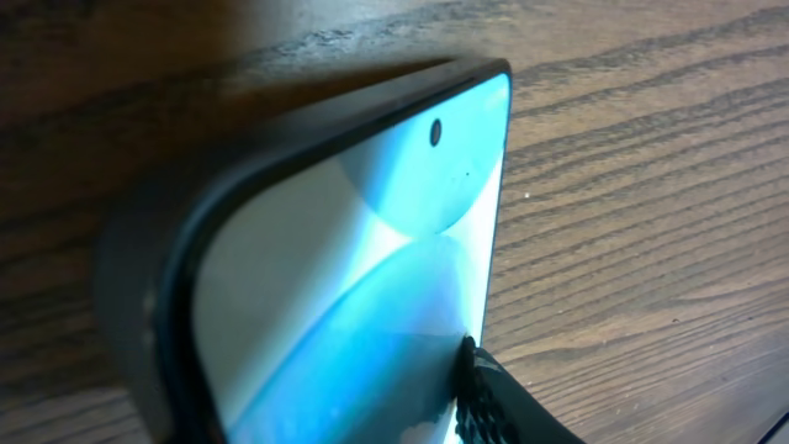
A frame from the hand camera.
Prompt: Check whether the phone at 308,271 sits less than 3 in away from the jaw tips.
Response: yes

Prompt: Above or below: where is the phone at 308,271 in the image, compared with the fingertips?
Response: above

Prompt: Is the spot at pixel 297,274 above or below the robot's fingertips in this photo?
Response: above

